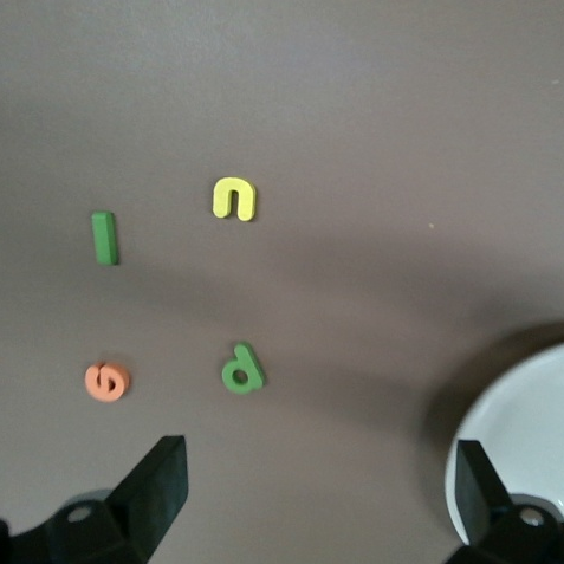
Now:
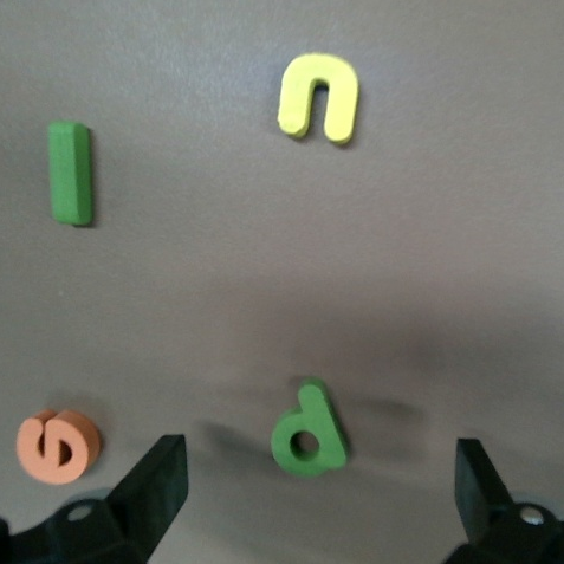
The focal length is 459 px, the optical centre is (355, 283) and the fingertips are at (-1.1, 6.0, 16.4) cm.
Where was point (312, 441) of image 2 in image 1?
[244, 375]
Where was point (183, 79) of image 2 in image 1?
[163, 186]
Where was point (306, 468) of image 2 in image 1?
[242, 389]
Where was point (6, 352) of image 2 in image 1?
[75, 331]
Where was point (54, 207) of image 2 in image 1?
[97, 256]
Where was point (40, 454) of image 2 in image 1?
[98, 385]
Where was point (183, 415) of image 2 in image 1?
[174, 362]
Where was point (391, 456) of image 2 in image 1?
[289, 381]
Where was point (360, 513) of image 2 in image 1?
[274, 412]
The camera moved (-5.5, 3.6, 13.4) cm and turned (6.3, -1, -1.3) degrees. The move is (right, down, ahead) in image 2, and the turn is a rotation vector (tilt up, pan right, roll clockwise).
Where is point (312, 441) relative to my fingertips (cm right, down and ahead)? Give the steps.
Same point in image 1: (244, 375)
Lens distortion: small
Without the rotation = (244, 375) rotated by (-6.3, 1, 1.3) degrees = (247, 426)
Shift in x = 247 − 312 = -65 px
Pixels from centre = 247 − 355 = -108 px
Depth = (focal length × move right − pixels from centre × move ahead) / shift = (459 × (-5.5) − (-108) × 13.4) / (-65) = (-2524.5 − (-1447.2)) / (-65) = -1077.3 / (-65) = 16.6 cm
Right of the camera = (x − centre x) × depth / focal length = (312 − 355) × 16.6 / 459 = -1.6 cm
Down from the camera = (y − centre y) × depth / focal length = (441 − 283) × 16.6 / 459 = 5.7 cm
Offset = (right, down, depth) − fingertips = (-1.6, 5.7, 16.6) − (-1.1, 6.0, 16.4) = (-0.5, -0.3, 0.2) cm
If I closed now, would that point be between the fingertips? yes
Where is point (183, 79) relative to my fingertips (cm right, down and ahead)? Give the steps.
Same point in image 1: (163, 186)
Lens distortion: small
Without the rotation = (163, 186) rotated by (-6.3, 1, 1.3) degrees = (177, 234)
Shift in y = 234 − 79 = 155 px
Pixels from centre = 234 − 283 = -49 px
Depth = (focal length × move down − pixels from centre × move ahead) / shift = (459 × 3.6 − (-49) × 13.4) / 155 = (1652.4 − (-656.6)) / 155 = 2309 / 155 = 14.9 cm
Right of the camera = (x − centre x) × depth / focal length = (183 − 355) × 14.9 / 459 = -5.6 cm
Down from the camera = (y − centre y) × depth / focal length = (79 − 283) × 14.9 / 459 = -6.6 cm
Offset = (right, down, depth) − fingertips = (-5.6, -6.6, 14.9) − (-1.1, 6.0, 16.4) = (-4.5, -12.6, -1.5) cm
If I closed now, would that point be between the fingertips? no
